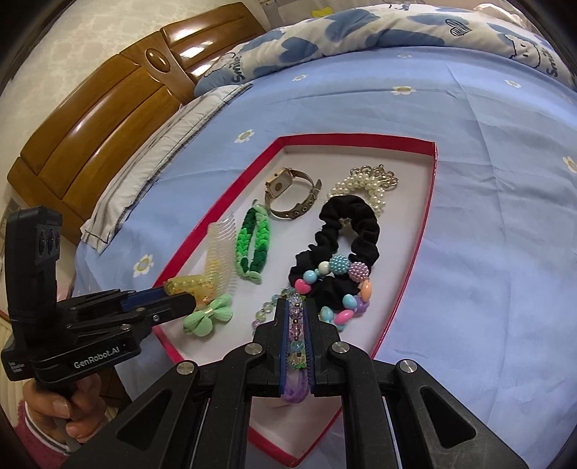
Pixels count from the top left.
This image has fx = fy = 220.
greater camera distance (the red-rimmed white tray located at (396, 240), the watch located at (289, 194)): the watch
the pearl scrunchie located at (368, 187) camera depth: 196 mm
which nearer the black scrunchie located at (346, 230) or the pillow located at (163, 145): the black scrunchie
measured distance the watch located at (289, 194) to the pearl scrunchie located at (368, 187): 90 mm
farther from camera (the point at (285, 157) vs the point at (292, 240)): the point at (285, 157)
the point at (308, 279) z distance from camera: 154 mm
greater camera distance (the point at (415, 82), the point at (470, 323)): the point at (415, 82)
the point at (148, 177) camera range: 493 mm
